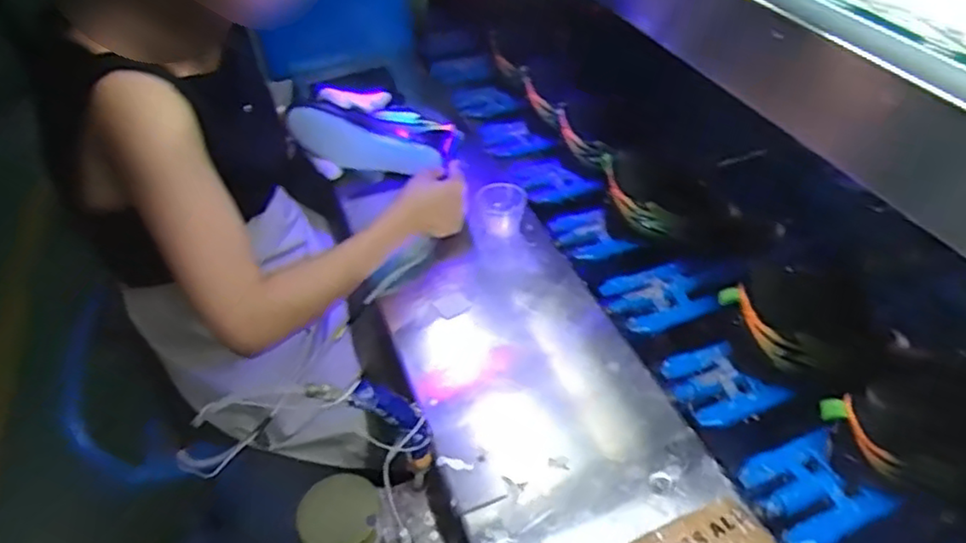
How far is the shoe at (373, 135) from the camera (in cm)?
92.7
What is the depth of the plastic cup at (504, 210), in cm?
88.1
